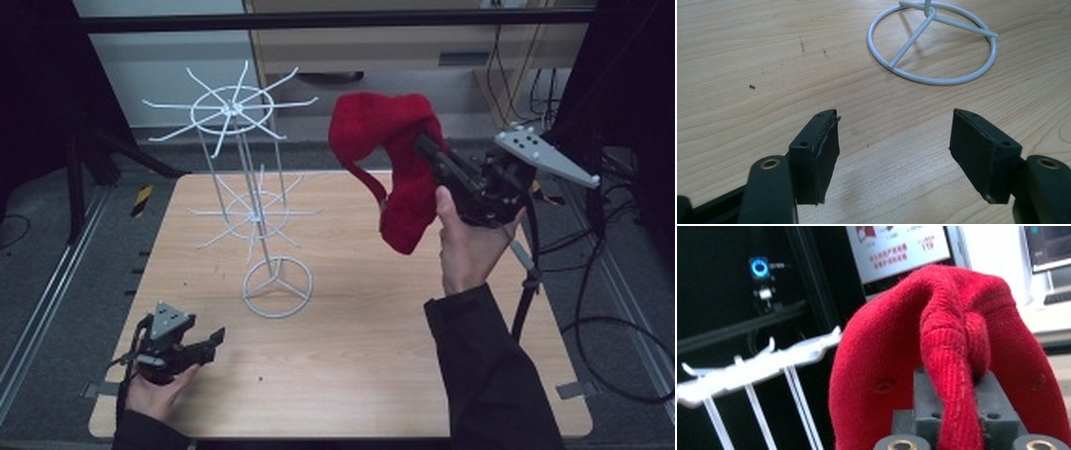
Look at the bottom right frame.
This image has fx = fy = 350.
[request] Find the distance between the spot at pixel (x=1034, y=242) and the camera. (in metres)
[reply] It's roughly 1.61m from the lens.
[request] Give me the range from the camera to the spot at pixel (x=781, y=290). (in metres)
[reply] Roughly 1.51m.
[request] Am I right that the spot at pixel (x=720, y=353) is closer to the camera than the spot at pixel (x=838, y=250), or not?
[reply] Yes.
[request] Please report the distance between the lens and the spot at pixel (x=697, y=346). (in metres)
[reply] Depth: 1.27m.
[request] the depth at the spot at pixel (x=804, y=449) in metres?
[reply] The depth is 1.54m.
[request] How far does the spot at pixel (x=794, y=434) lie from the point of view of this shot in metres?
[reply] The camera is 1.52m from the spot at pixel (x=794, y=434).
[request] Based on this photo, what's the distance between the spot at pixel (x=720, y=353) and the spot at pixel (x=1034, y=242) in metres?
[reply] Straight line: 1.42m.
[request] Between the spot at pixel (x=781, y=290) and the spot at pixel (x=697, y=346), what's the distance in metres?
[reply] Looks like 0.40m.
